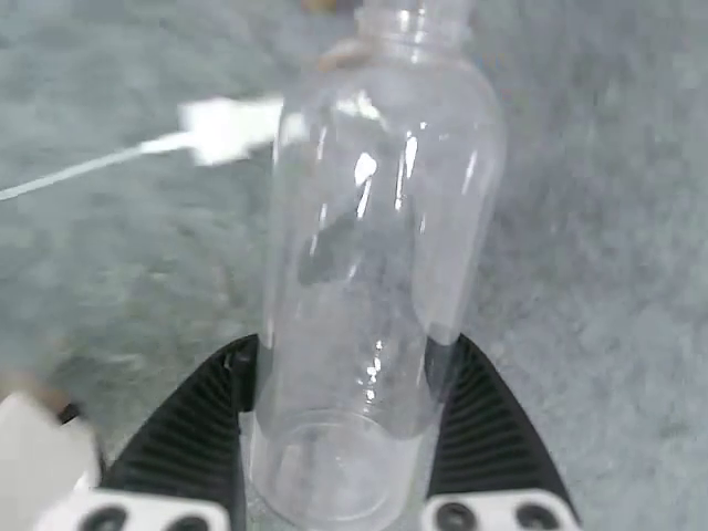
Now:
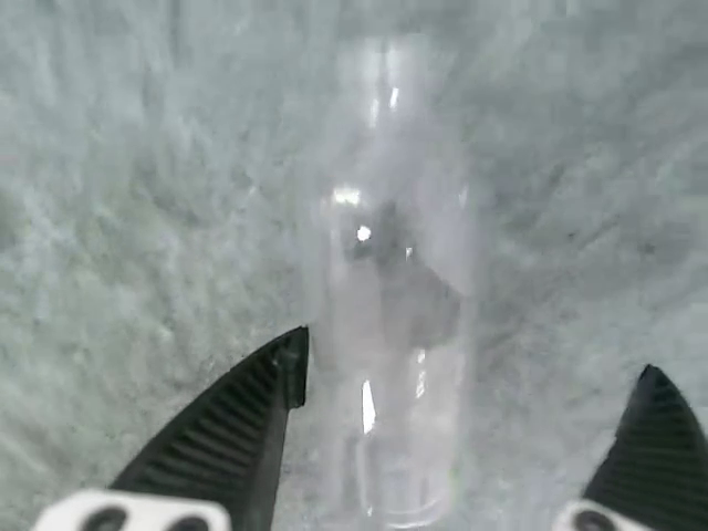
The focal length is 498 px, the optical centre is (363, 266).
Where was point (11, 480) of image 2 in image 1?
[184, 301]
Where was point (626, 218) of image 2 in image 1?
[650, 253]
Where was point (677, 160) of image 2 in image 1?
[684, 230]
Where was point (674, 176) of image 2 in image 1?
[679, 238]
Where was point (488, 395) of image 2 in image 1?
[536, 338]
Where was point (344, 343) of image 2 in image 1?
[474, 274]
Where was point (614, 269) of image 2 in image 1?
[633, 280]
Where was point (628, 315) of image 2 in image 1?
[628, 311]
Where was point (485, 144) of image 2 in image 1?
[606, 184]
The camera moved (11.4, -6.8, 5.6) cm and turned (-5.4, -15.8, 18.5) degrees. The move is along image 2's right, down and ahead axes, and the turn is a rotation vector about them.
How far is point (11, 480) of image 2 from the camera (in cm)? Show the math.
Match in image 1: (184, 301)
Lens distortion: small
Corrected for the turn = (184, 301) rotated by (5.4, 15.8, -18.5) degrees = (338, 284)
Disparity in x = 338 - 11 = 327 px
Pixels from centre = 338 - 363 = -25 px
Depth = (focal length * move right - pixels from centre * move ahead) / disparity = (498 * 11.4 - (-25) * 5.6) / 327 = (5677.2 - (-140)) / 327 = 5817.2 / 327 = 17.8 cm
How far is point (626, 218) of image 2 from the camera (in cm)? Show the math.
Match in image 1: (650, 253)
Lens distortion: small
Corrected for the turn = (650, 253) rotated by (5.4, 15.8, -18.5) degrees = (845, 57)
Disparity in x = 845 - 626 = 219 px
Pixels from centre = 845 - 363 = 482 px
Depth = (focal length * move right - pixels from centre * move ahead) / disparity = (498 * 11.4 - 482 * 5.6) / 219 = (5677.2 - 2699.2) / 219 = 2978 / 219 = 13.6 cm
